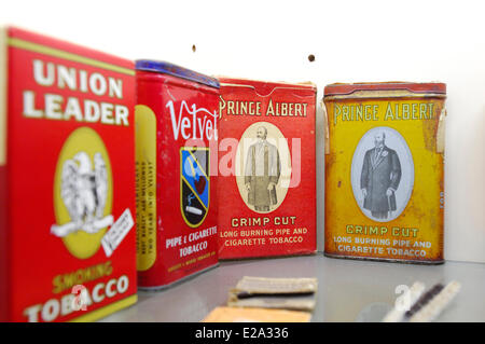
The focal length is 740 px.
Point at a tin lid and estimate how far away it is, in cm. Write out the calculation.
Position in the image: (385, 87)
Edge pixels: (324, 88), (445, 86)
Apparent span = sqrt((445 - 324)**2 + (88 - 86)**2) = 121 px
Actual span ~ 7.5 cm
Distance from the camera = focal length * actual span / apparent span = 740 * 7.5 / 121 = 45.9 cm
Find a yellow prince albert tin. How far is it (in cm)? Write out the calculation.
Position in the image: (384, 170)
Edge pixels: (384, 84), (386, 259)
Apparent span = sqrt((386 - 384)**2 + (259 - 84)**2) = 175 px
Actual span ~ 11.0 cm
Distance from the camera = focal length * actual span / apparent span = 740 * 11.0 / 175 = 46.5 cm
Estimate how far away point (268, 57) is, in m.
0.51
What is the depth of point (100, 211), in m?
0.37
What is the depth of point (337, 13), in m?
0.50
